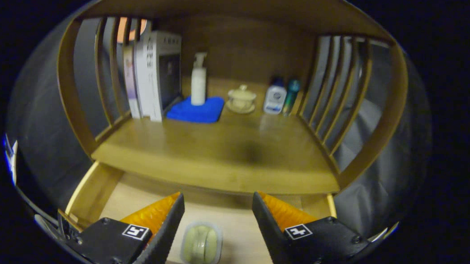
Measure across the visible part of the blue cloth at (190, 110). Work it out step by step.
Real span ~ 14.3 cm
Endpoints: (169, 110), (222, 110)
Span in pixels = 222 - 169 = 53 px
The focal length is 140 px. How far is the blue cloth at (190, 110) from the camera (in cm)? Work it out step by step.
Depth = focal length * real span / span in pixels = 140 * 14.3 / 53 = 37.8 cm
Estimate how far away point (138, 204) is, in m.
0.246
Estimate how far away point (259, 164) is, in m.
0.249
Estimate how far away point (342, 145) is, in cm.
24.4
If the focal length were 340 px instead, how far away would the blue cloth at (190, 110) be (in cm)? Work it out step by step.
Depth = focal length * real span / span in pixels = 340 * 14.3 / 53 = 91.7 cm
